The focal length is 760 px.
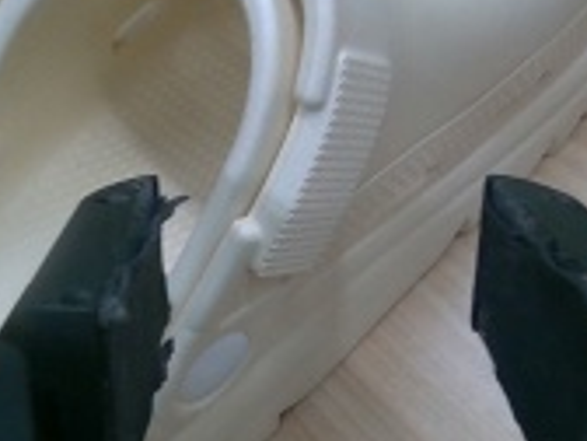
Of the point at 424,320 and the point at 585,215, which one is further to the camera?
the point at 424,320

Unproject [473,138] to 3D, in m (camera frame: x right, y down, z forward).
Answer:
(0.039, -0.018, 0.166)

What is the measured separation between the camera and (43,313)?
0.233 ft

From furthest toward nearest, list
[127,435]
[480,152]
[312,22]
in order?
[480,152] > [312,22] > [127,435]

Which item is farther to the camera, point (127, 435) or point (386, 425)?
point (386, 425)

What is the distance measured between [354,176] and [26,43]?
0.079m

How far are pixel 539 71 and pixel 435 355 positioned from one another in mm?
68

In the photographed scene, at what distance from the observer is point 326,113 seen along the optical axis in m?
0.120

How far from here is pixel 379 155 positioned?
0.448ft

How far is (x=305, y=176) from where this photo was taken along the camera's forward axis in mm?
119

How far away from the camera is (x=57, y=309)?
2.79 inches

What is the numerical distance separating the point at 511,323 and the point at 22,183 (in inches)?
5.09

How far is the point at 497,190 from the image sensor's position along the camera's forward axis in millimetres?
99

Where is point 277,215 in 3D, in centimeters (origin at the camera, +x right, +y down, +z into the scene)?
(-0.3, -0.1, 11.7)

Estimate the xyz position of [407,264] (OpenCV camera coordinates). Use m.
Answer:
(0.026, 0.010, 0.178)

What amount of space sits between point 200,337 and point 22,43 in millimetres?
80

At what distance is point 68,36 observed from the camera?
0.534 ft

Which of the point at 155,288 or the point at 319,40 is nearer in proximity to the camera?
the point at 155,288

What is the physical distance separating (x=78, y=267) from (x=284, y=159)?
47 mm

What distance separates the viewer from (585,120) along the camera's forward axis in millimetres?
199

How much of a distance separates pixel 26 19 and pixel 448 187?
0.318 ft

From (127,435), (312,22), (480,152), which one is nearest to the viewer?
(127,435)

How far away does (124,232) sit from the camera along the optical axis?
0.085 metres
